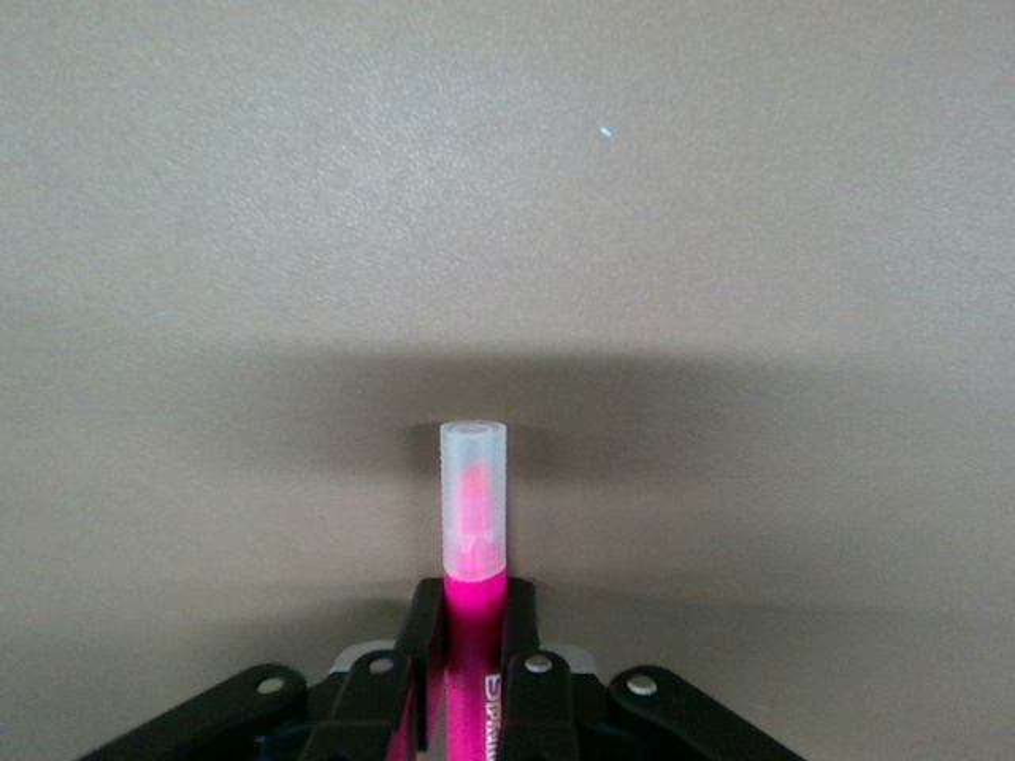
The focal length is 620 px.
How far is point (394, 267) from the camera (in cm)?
13.9
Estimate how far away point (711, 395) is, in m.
0.147
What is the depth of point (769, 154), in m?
0.138
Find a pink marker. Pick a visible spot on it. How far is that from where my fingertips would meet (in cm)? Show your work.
Where the fingertips would meet: pixel (473, 619), depth ~ 16.4 cm
Pink marker: pixel (473, 444), depth ~ 13.5 cm
Forward = object depth - fingertip depth = 13.5 - 16.4 = -2.9 cm
Right of the fingertips ~ 0.2 cm
Down from the fingertips ~ -5.0 cm
Straight-line distance = sqrt(forward**2 + right**2 + down**2) = sqrt((-2.9)**2 + 0.2**2 + (-5.0)**2) = 5.8 cm
